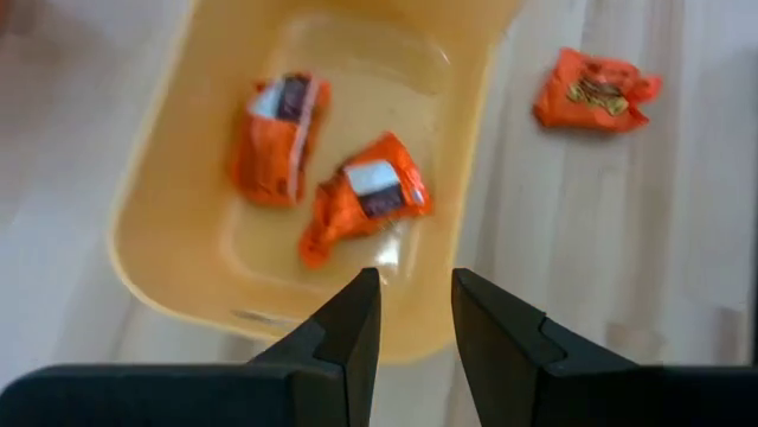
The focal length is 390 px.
gripper pushed 0.27 m where it points... still short of the orange candy at (596,88)? Return a boolean.
False
State the lateral offset of the orange candy at (596,88) with respect to the gripper tips. Answer in metres.
0.126 m right.
Where does the orange candy at (596,88) lie vertically with respect to the gripper's line of approach, according to the wrist camera? Answer in metres.
0.050 m up.
